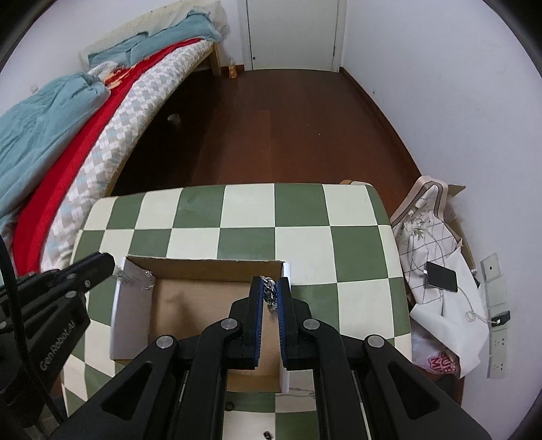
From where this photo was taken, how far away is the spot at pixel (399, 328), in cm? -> 21.4 centimetres
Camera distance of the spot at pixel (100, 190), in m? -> 0.391 metres
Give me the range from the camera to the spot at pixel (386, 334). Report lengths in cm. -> 21.2 centimetres
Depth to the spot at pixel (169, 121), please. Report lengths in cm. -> 117.9 centimetres
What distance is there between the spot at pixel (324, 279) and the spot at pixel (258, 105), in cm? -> 135.9 centimetres
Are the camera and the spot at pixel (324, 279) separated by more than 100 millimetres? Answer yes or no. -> Yes
